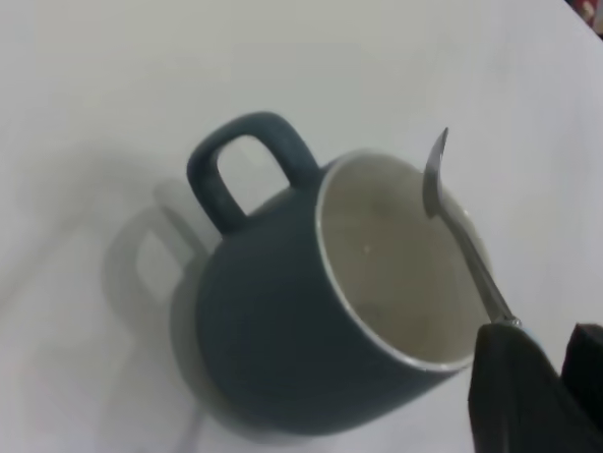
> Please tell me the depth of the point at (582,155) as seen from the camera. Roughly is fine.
53 cm.
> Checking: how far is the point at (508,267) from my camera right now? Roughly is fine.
40 cm.
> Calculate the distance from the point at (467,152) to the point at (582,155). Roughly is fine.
16 cm.
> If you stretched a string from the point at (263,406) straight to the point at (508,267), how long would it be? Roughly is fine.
23 cm.
